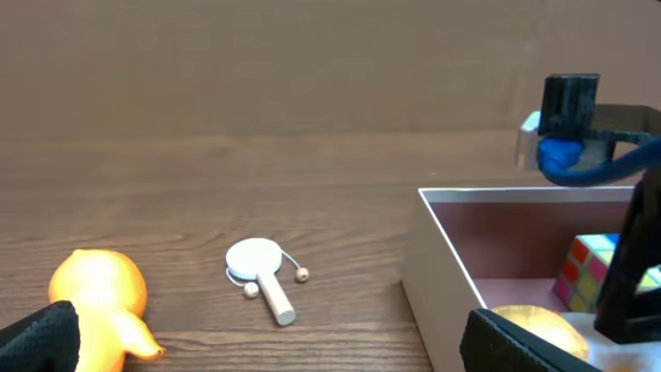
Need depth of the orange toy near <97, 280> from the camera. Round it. 26 cm
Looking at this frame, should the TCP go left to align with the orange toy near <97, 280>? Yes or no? yes
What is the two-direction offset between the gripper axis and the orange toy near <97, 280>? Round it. 12 cm to the left, 10 cm down
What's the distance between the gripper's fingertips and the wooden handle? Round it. 22 cm
